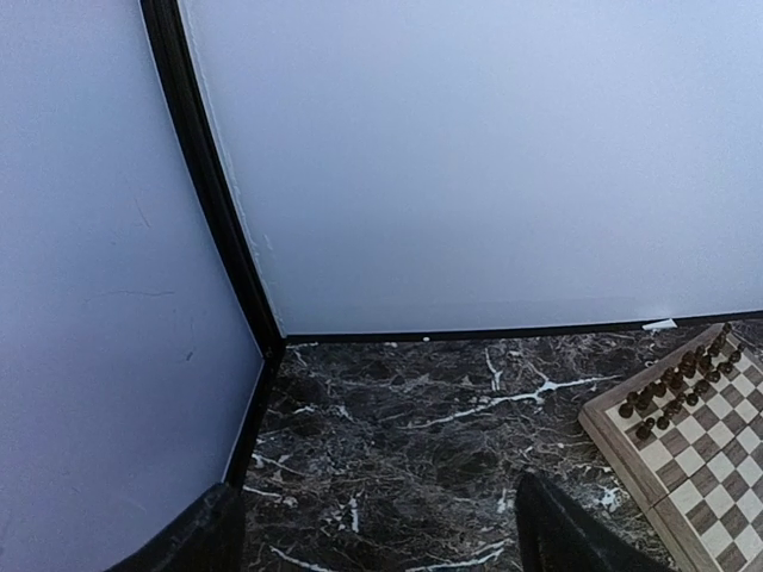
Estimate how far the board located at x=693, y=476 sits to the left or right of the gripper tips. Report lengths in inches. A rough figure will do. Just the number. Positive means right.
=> 13
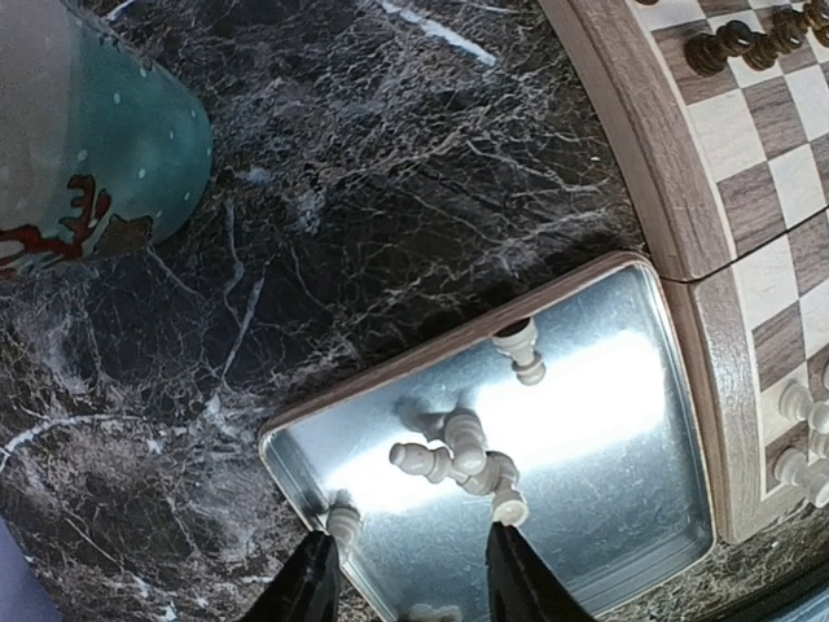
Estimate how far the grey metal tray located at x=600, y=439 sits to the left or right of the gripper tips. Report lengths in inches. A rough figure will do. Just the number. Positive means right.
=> 3
